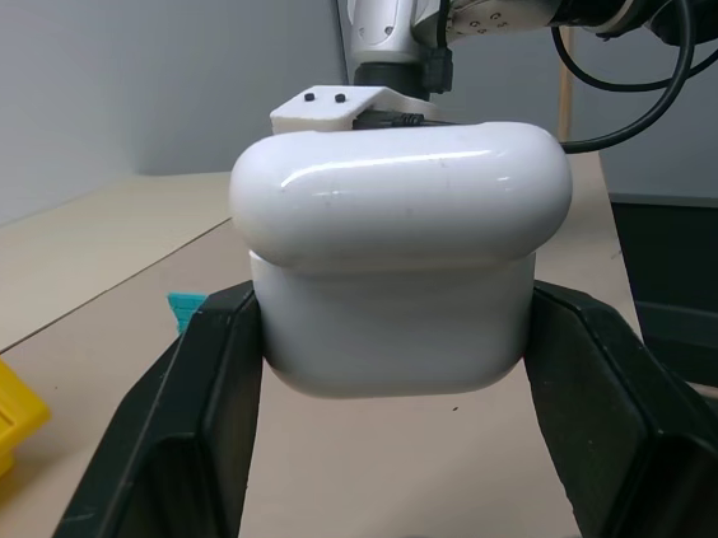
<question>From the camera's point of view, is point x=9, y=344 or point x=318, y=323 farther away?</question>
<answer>Point x=9, y=344.</answer>
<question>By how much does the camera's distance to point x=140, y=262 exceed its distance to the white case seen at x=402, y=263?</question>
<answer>39.9 centimeters.</answer>
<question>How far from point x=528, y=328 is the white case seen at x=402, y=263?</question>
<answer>3.1 centimeters.</answer>
